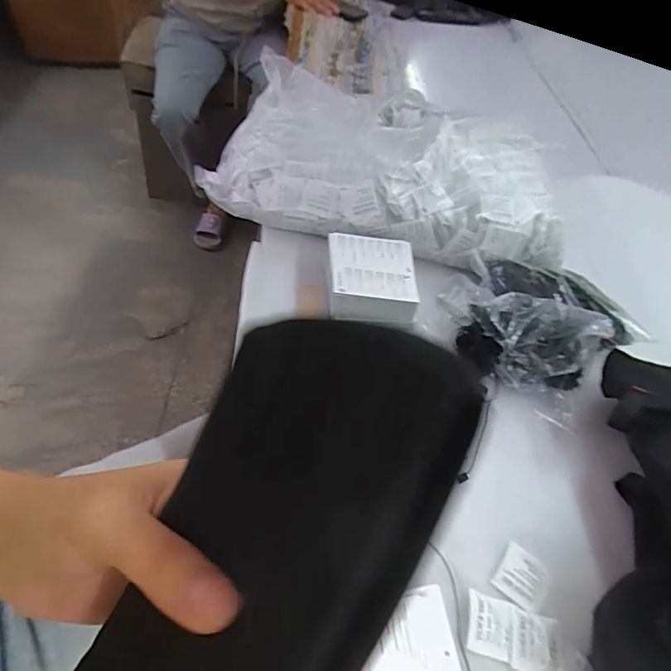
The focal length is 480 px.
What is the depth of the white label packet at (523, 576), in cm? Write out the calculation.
Edge pixels: (500, 561), (546, 596)
Real span ≈ 4.5 cm
Apparent span = √((546 - 500)² + (596 - 561)²) = 58 px
Distance from the camera = focal length × real span / apparent span = 480 × 4.5 / 58 = 37.2 cm
